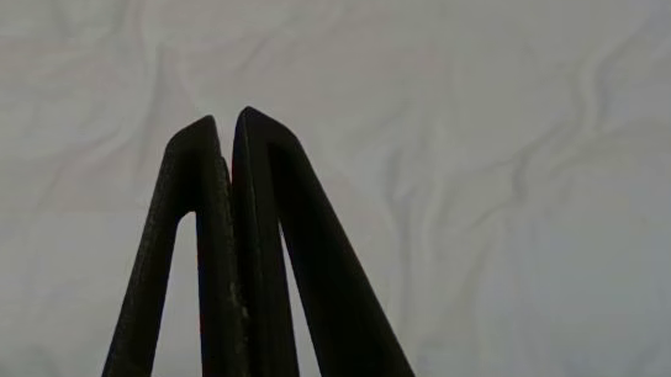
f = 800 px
Operator: 98cm — is the surface at (x=512, y=99) closer than that to the camera?
[A] No
[B] Yes
Robot: [B] Yes
Operator: Estimate depth: the surface at (x=156, y=26).
[A] 18.1cm
[B] 32.6cm
[C] 58.7cm
[D] 10.1cm
Robot: [C] 58.7cm
Operator: The surface at (x=649, y=232) and the surface at (x=447, y=9): distance?
[A] 82.3cm
[B] 44.5cm
[C] 24.0cm
Robot: [C] 24.0cm
Operator: Could you work out the distance between the surface at (x=156, y=26) and the surface at (x=593, y=5)?
[A] 19.1cm
[B] 6.0cm
[C] 34.1cm
[D] 10.7cm
Robot: [C] 34.1cm
Operator: How far is the surface at (x=649, y=232) from me, looking through this camera?
[A] 49.9cm
[B] 90.7cm
[C] 15.1cm
[D] 27.5cm
Robot: [A] 49.9cm
Operator: How far away does the surface at (x=593, y=5) sit from the point where this was shot?
[A] 127.1cm
[B] 67.4cm
Robot: [B] 67.4cm
